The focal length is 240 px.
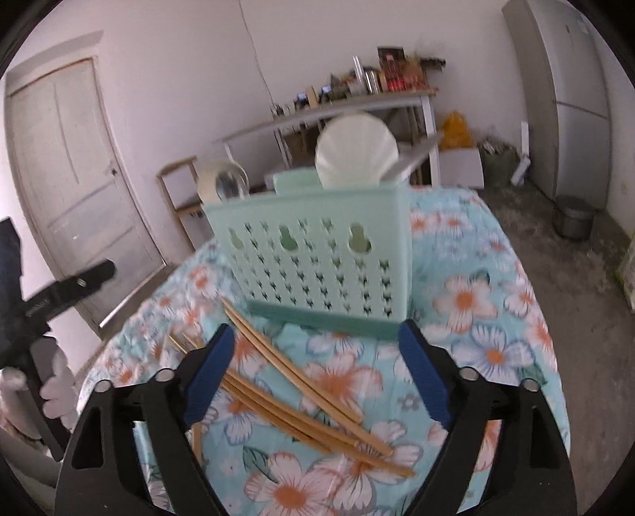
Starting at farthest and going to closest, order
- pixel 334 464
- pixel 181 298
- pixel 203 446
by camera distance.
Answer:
pixel 181 298 > pixel 203 446 > pixel 334 464

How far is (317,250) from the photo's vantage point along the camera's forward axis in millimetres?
184

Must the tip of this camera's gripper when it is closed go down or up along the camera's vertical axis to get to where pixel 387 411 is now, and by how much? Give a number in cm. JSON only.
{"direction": "down", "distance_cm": 7.1}

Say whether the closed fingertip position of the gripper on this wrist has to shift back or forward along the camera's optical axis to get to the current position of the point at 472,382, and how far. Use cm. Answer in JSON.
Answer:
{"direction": "back", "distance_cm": 6.8}

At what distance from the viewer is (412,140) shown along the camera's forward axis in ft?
4.711

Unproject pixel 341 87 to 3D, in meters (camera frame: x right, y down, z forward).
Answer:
(0.148, -0.964, 1.091)

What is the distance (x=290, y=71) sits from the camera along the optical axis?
186.5 centimetres

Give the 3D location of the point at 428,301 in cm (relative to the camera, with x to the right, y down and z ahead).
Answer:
(11.2, 3.8, 22.0)

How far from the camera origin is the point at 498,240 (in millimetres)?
260

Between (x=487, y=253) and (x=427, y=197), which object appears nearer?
(x=487, y=253)

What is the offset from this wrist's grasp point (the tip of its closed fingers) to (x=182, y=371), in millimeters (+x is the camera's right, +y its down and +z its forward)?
(-48, 2, -58)

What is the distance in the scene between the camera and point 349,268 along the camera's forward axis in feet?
0.595

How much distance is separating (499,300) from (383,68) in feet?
4.774

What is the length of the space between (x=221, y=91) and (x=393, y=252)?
2.319 metres

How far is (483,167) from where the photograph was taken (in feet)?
4.519

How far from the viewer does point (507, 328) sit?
158 millimetres

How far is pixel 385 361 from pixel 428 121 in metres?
0.924

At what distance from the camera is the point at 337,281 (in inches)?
7.71

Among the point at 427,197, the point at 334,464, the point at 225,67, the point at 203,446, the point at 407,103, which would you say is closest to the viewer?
the point at 334,464

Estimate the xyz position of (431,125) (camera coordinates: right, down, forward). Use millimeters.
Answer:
(450, -528, 755)

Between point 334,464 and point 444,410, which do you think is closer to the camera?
point 444,410

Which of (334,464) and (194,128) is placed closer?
(334,464)

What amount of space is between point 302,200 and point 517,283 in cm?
23.9

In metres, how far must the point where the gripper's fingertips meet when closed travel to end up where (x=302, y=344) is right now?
0.102

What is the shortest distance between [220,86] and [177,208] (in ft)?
4.022

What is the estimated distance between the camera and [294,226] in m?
0.179

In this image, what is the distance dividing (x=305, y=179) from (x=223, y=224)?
0.286 feet
